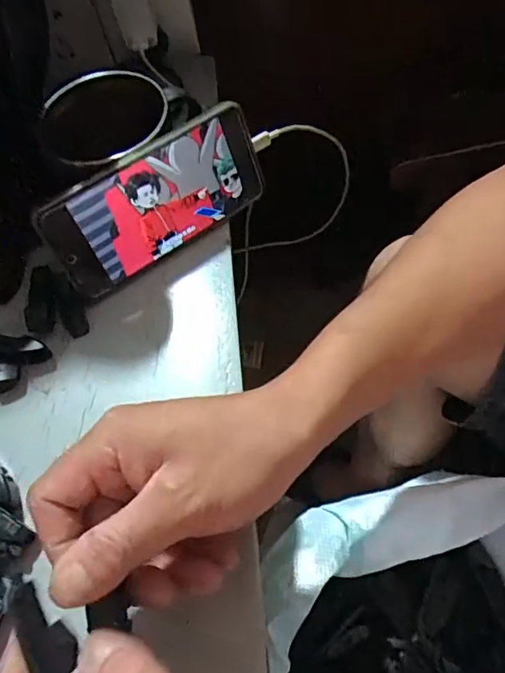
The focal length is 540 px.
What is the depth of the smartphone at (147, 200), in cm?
37.9
